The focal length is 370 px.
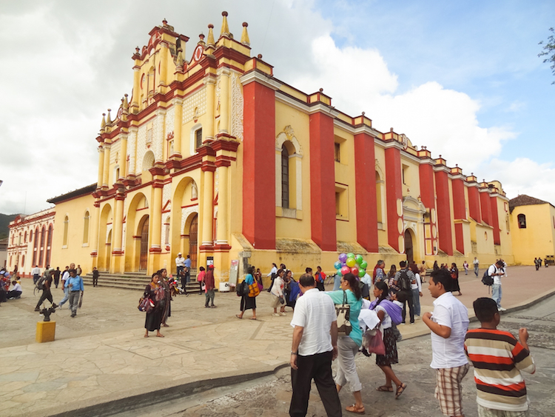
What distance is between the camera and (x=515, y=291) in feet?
52.0

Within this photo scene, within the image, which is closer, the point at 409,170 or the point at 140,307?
the point at 140,307

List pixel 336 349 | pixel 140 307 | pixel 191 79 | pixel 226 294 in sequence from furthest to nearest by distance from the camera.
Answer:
pixel 191 79 → pixel 226 294 → pixel 140 307 → pixel 336 349

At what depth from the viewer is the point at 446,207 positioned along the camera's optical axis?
106 ft

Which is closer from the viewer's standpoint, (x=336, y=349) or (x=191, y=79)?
(x=336, y=349)

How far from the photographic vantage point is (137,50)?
88.9ft

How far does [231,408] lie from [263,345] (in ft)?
9.80

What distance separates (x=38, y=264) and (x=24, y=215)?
37.5 feet

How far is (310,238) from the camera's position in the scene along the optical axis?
20.4 metres

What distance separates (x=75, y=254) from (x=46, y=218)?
40.6 feet

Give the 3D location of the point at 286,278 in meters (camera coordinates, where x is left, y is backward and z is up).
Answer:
(-0.30, -11.90, -2.23)

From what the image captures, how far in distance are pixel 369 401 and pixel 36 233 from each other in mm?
47109

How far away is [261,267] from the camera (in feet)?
55.5

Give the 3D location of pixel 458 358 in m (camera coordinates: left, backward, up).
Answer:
(-1.60, -3.27, -1.32)

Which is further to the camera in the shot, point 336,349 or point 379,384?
point 379,384

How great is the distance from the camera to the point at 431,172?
31.7m

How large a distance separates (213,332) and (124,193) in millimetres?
19023

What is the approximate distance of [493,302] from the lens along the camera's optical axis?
2756 millimetres

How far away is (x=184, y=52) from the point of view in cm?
2512

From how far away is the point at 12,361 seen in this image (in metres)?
5.96

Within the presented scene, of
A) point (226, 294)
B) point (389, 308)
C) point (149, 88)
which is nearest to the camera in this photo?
point (389, 308)

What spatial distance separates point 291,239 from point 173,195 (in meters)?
6.91

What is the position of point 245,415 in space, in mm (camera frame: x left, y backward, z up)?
(350, -4027, -2253)
